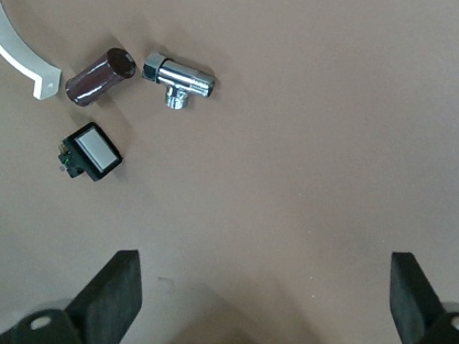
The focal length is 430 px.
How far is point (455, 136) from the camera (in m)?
0.337
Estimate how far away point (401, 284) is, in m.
0.134
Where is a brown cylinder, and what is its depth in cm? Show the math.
Location: (116, 66)
Endpoints: (71, 99), (130, 56)
Span in pixels = √((130 - 71)² + (99 - 56)²) = 73 px
Actual span ≈ 6.5 cm
Depth = focal length × actual span / span in pixels = 430 × 6.5 / 73 = 38.3 cm
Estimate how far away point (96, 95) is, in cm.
37.3
